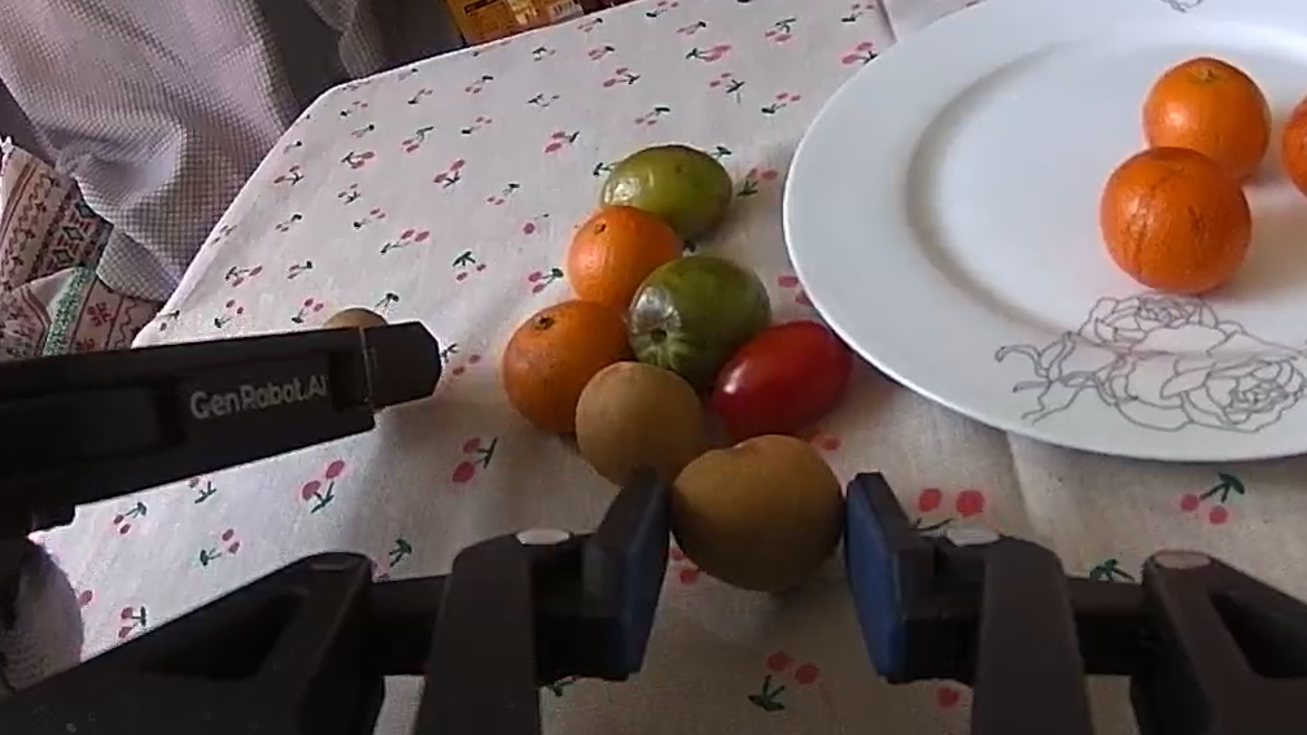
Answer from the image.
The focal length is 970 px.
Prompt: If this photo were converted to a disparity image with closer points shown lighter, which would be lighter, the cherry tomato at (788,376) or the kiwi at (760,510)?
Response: the kiwi

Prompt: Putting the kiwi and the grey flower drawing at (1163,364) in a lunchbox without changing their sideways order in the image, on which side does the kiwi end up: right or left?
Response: left

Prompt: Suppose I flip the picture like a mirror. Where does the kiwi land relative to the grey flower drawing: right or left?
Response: right

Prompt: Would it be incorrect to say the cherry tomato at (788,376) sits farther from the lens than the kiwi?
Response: no

